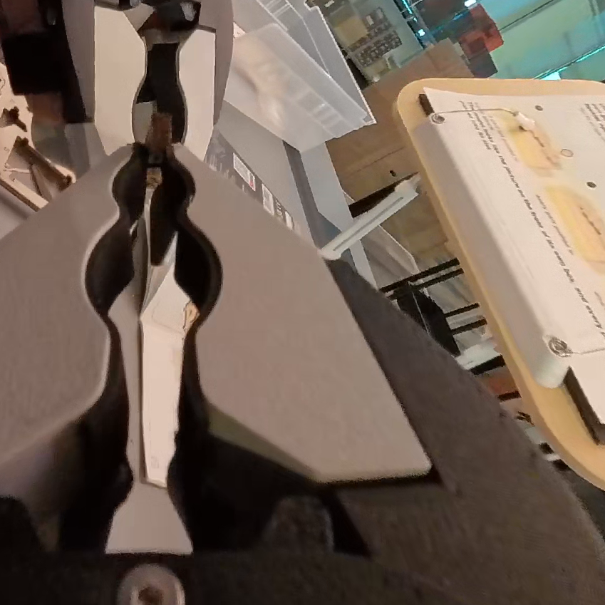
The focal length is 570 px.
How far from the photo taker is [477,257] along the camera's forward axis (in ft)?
1.404

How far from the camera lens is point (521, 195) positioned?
470mm

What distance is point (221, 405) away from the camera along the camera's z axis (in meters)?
0.074

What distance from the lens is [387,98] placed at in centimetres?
365.6

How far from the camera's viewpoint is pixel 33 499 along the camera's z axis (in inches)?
2.60

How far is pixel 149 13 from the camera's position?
21.2cm

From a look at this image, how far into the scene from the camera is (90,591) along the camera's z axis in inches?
2.04
